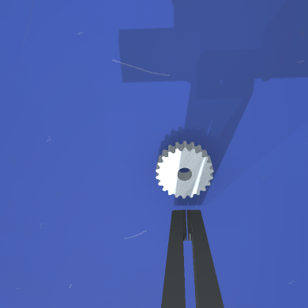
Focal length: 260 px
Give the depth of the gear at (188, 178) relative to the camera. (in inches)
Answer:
approximately 5.6 inches
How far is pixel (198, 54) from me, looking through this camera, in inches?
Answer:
approximately 4.9 inches
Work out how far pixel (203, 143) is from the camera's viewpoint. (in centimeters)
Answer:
approximately 14.2 centimeters
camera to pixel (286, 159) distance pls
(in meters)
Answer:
approximately 0.142 meters
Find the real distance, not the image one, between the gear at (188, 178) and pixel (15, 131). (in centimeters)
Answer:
approximately 9.6 centimeters
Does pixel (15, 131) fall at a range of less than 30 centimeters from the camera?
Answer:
yes
